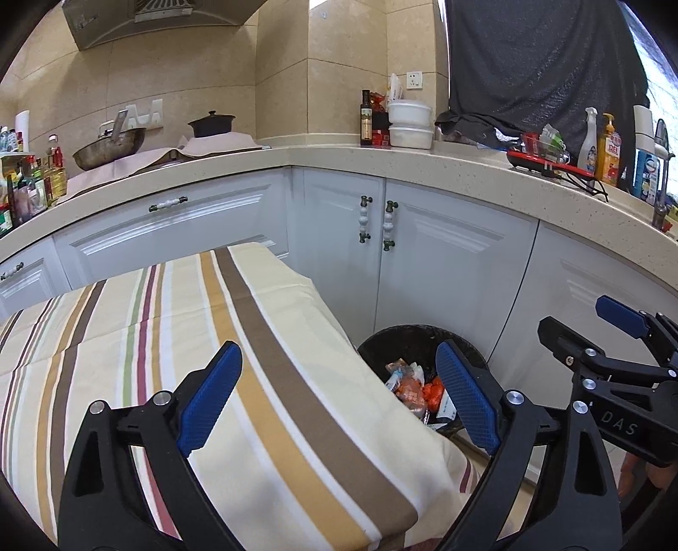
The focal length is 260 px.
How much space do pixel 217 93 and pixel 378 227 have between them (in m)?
1.072

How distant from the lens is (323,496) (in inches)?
4.96

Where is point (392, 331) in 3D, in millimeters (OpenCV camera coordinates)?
(111, 122, 534)

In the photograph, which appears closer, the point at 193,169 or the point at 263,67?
the point at 193,169

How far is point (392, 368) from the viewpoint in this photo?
521 mm

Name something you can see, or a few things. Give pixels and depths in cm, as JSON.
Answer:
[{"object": "striped tablecloth", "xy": [170, 322], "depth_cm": 28.0}]

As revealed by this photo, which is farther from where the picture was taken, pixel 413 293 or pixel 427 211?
pixel 413 293

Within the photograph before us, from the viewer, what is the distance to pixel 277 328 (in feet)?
0.929

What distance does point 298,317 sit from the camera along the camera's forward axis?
30.0 cm

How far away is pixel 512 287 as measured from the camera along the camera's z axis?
0.394 meters

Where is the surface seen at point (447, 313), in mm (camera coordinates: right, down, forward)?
(233, 86, 529)

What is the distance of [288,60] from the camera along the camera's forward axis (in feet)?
2.580

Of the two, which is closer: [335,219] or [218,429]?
[218,429]

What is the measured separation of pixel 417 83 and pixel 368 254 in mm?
832

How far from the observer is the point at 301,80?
776 mm

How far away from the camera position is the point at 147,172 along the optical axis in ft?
1.640

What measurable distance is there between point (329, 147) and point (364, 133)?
388mm

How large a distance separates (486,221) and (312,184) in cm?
51.6
